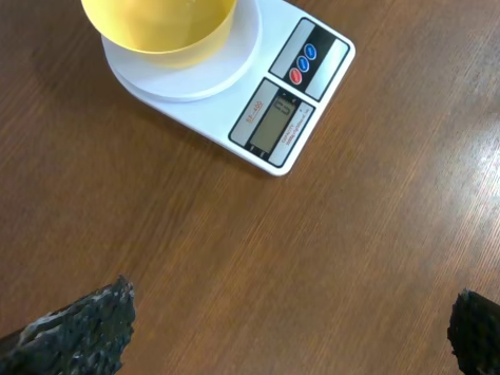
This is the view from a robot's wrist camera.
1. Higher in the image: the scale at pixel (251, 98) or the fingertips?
The scale at pixel (251, 98)
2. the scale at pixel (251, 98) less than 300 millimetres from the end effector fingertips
Yep
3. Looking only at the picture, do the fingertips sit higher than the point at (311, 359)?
Yep
